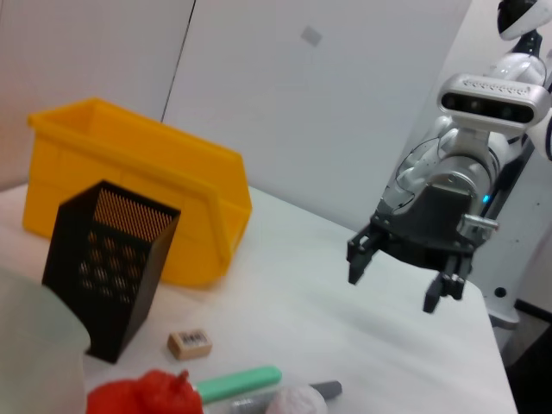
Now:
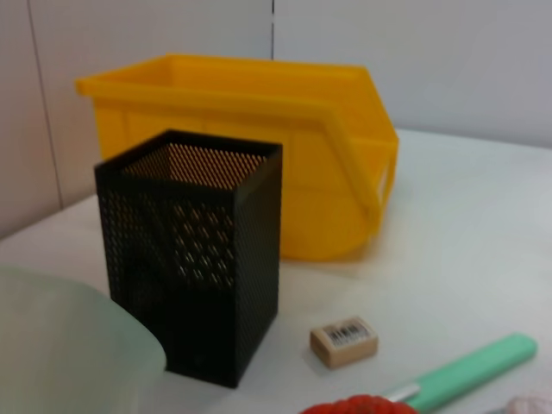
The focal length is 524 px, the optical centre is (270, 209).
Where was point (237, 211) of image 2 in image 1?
[150, 254]
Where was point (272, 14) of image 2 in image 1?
[177, 68]
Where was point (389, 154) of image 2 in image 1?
[245, 218]
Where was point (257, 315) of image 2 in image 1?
[138, 318]
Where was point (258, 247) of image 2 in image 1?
[152, 275]
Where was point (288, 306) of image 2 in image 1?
[155, 315]
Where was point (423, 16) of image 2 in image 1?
[292, 110]
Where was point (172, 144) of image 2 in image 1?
[103, 189]
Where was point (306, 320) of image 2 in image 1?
[167, 326]
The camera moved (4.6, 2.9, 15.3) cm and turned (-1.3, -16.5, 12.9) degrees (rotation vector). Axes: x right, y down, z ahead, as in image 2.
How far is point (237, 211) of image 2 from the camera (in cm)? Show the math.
In image 1: (150, 254)
Lens distortion: small
With the camera's turn undone = (150, 254) rotated by (1.3, 16.5, -12.9) degrees = (313, 250)
Shift in x = 313 - 237 = 76 px
Pixels from centre = 313 - 270 = 43 px
Depth = (focal length * move right - pixels from centre * move ahead) / shift = (524 * 4.6 - 43 * 15.3) / 76 = (2410.4 - 657.9) / 76 = 1752.5 / 76 = 23.1 cm
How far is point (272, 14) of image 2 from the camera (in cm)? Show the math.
In image 1: (177, 68)
Lens distortion: small
With the camera's turn undone = (177, 68) rotated by (1.3, 16.5, -12.9) degrees = (298, 65)
Shift in y = 65 - 14 = 51 px
Pixels from centre = 65 - 209 = -144 px
Depth = (focal length * move down - pixels from centre * move ahead) / shift = (524 * 2.9 - (-144) * 15.3) / 51 = (1519.6 - (-2203.2)) / 51 = 3722.8 / 51 = 73.0 cm
